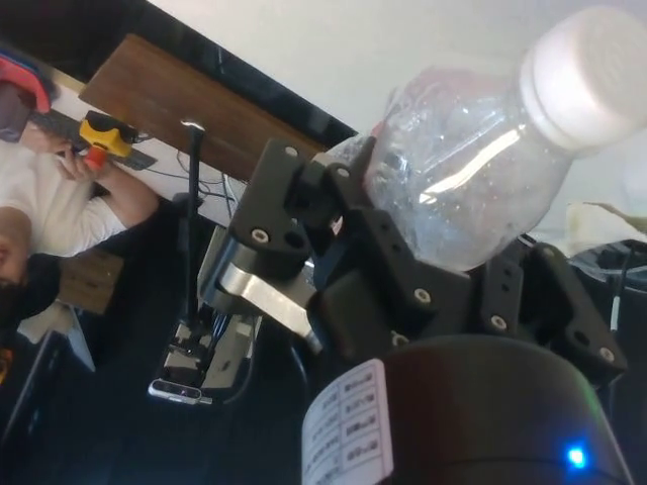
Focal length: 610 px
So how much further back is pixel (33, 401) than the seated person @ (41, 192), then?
6.3 ft.
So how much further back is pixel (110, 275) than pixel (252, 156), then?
7.3 ft.
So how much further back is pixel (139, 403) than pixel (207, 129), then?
6.8 ft.
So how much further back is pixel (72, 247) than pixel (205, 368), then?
2.5 ft.
